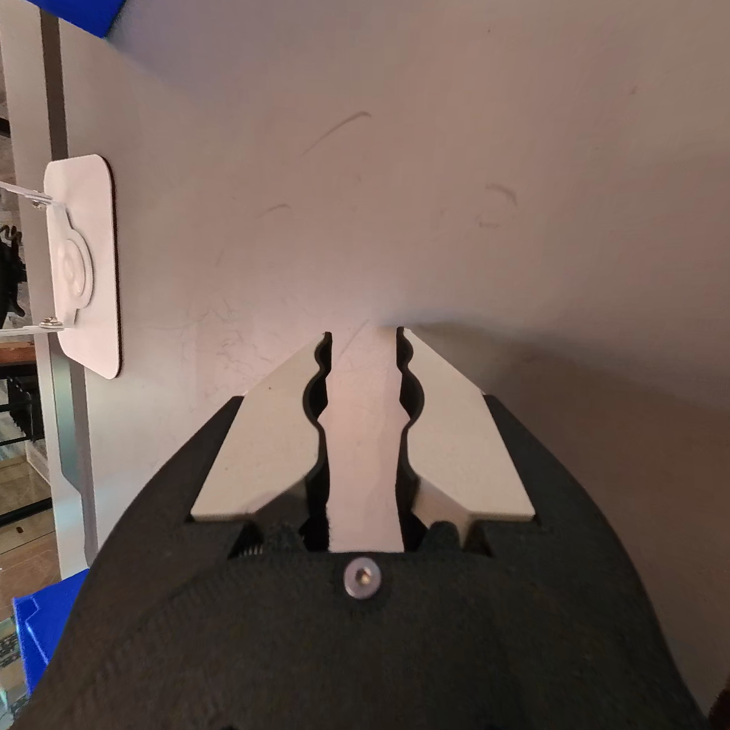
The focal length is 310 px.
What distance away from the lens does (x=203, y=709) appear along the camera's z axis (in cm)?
3.7

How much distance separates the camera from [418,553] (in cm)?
5.2

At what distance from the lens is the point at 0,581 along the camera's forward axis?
219.7 cm

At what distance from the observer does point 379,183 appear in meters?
0.157

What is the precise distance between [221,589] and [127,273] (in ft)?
1.151

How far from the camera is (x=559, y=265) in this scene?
0.404 feet

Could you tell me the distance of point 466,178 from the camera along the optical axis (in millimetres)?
136

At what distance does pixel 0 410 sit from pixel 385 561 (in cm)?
230.2

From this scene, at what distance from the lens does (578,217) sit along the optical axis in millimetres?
118

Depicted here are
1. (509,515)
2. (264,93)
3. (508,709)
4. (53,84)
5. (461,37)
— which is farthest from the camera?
(53,84)

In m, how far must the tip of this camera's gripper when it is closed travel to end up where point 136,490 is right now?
0.373

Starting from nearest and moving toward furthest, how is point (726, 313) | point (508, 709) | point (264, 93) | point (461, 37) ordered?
point (508, 709) < point (726, 313) < point (461, 37) < point (264, 93)

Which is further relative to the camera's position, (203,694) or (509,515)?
(509,515)

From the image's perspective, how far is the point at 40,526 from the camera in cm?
246.3

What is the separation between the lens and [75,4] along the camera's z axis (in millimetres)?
242

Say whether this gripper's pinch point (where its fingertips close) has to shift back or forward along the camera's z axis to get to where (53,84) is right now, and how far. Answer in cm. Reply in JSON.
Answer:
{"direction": "forward", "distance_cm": 17.7}

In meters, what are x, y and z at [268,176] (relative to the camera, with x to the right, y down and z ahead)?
(-0.061, -0.119, 0.194)

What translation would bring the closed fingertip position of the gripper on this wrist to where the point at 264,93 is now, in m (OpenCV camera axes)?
(-0.062, -0.150, 0.035)

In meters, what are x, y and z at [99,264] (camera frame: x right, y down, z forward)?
(-0.276, -0.105, 0.319)

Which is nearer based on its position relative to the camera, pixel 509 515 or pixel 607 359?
pixel 509 515

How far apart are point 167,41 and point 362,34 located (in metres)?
0.178

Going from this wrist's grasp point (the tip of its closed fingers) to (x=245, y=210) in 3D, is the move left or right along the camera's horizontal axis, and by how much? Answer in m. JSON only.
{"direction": "left", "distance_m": 0.081}

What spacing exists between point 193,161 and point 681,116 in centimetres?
27.4

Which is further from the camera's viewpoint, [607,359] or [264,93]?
[264,93]

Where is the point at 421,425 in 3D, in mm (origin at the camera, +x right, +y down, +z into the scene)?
(15, 16, 83)

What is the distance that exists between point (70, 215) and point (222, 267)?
0.265 meters

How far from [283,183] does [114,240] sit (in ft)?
0.742
